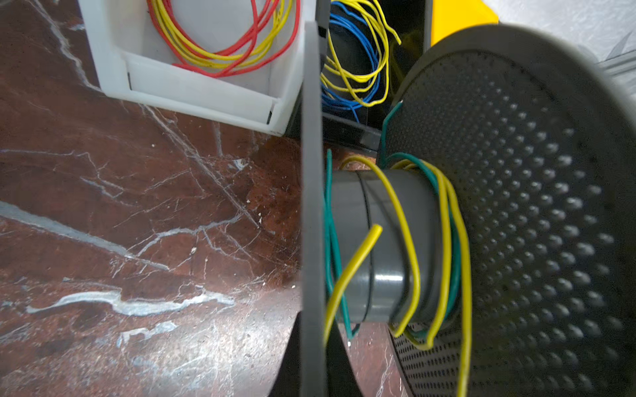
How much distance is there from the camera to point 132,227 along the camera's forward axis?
16.8 centimetres

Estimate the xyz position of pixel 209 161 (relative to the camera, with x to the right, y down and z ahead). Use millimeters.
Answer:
(-93, -29, 194)

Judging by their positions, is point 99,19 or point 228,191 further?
point 228,191

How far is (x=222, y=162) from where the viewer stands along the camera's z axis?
198 mm

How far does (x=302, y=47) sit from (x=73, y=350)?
0.814ft

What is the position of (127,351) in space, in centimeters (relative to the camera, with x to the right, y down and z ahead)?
(-14.1, 10.7, 16.5)

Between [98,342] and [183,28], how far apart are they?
0.762ft

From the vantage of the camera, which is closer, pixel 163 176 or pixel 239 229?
pixel 163 176

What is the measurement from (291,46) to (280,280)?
0.187 m

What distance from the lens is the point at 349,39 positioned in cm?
26.0

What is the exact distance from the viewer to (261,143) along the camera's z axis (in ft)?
0.703

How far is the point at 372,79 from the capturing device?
9.92 inches

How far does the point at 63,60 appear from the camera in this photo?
0.503ft

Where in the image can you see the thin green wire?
(330,223)

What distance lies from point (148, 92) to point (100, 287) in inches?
5.25

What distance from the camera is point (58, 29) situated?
0.153m

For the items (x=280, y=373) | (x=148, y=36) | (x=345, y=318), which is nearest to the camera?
(x=280, y=373)

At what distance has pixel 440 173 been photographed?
107 millimetres
